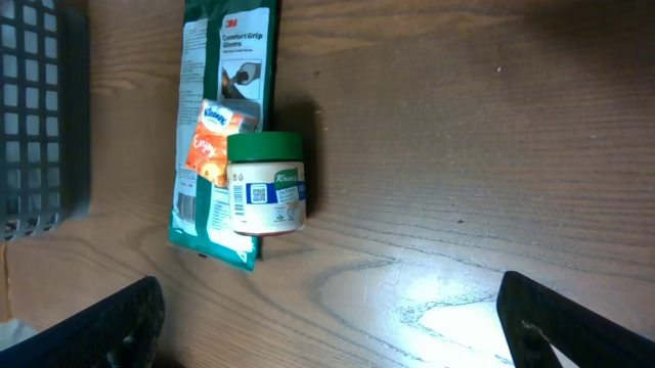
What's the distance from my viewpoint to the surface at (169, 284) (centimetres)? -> 43.3 centimetres
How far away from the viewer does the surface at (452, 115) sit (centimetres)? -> 24.5 centimetres
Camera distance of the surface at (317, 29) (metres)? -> 0.298 metres
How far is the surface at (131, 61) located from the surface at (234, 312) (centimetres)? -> 35.7 centimetres
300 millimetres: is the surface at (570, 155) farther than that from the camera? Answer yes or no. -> no
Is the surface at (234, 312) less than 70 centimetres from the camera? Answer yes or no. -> yes
